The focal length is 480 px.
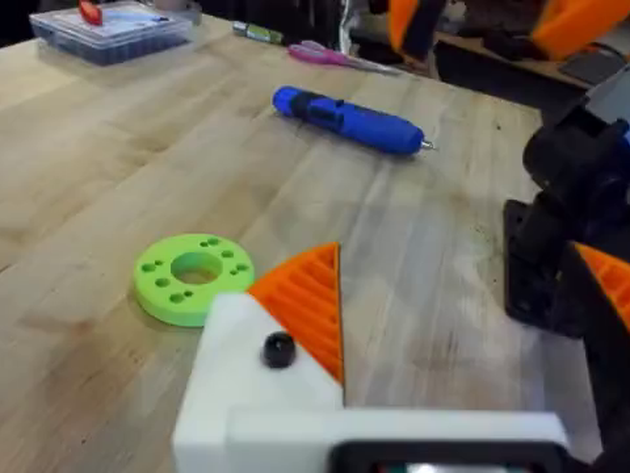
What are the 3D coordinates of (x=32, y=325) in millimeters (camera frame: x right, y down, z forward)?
(-190, 60, 331)

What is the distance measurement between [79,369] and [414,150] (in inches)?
17.67

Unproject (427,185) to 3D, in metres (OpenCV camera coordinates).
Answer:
(0.136, -0.061, 0.572)

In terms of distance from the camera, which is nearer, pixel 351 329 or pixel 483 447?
pixel 483 447

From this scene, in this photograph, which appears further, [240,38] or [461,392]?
[240,38]

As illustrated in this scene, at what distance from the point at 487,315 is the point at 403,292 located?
0.075m

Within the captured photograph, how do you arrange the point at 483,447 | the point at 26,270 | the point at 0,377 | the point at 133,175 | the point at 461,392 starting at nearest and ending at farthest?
the point at 483,447, the point at 0,377, the point at 461,392, the point at 26,270, the point at 133,175

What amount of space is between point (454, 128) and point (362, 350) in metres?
0.483

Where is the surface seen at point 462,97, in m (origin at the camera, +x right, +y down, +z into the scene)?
(0.265, -0.248, 0.846)

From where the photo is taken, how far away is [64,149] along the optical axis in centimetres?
50.5

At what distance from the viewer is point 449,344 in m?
0.374

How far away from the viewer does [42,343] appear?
32.1 cm

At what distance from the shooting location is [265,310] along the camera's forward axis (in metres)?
0.148

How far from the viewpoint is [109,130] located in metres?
0.551

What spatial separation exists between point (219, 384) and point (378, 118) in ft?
1.723

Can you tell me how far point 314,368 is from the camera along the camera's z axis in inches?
4.90

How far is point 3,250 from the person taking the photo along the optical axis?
1.252 feet

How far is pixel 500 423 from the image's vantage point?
0.326ft

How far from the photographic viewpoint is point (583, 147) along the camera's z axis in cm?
38.1

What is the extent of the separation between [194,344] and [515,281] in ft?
0.941

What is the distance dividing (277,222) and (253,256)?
58 mm

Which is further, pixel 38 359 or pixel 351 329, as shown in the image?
pixel 351 329

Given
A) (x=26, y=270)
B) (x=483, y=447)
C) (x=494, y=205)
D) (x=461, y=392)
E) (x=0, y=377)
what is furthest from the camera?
(x=494, y=205)
